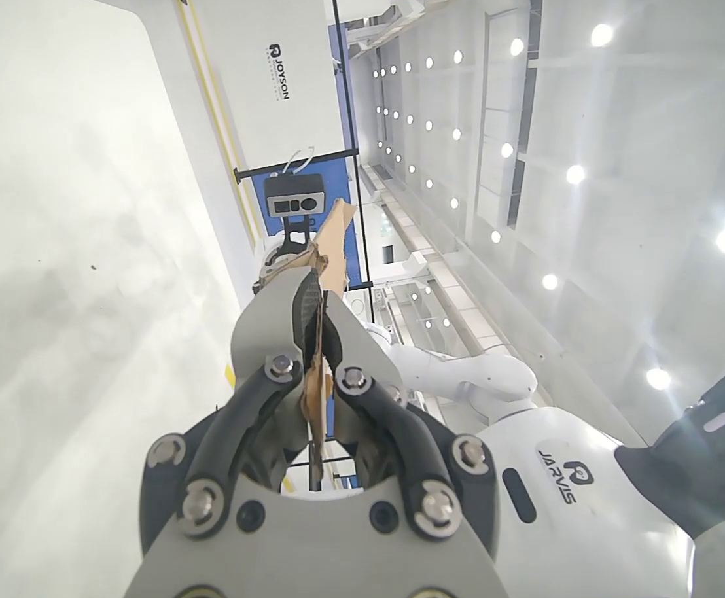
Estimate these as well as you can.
The camera is separated from the spot at x=570, y=345 by 496.1 centimeters.
The nearer to the camera, of the spot at x=655, y=453 and the spot at x=167, y=415, is the spot at x=167, y=415.
Measured in 3D, the distance from the spot at x=146, y=193 to the spot at x=570, y=345 is 574.5 centimeters.
Of the spot at x=82, y=336 and the spot at x=202, y=468, the lower depth value goes to the spot at x=202, y=468.
The spot at x=146, y=193 appears at a camera distance of 39.1 centimeters.
The spot at x=222, y=156 lies at roughly 255.2 centimeters from the camera.
The real-world distance between the spot at x=82, y=336 and the spot at x=167, y=415 is approximately 17.3 centimeters.
